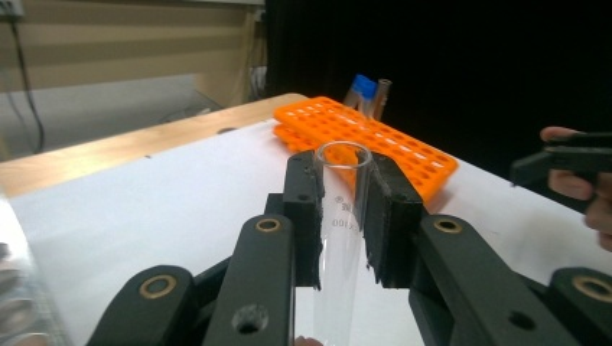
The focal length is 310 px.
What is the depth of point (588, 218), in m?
0.292
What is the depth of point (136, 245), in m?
0.278
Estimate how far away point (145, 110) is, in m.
1.922
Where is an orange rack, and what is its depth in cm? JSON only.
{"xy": [319, 121], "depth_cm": 45.1}
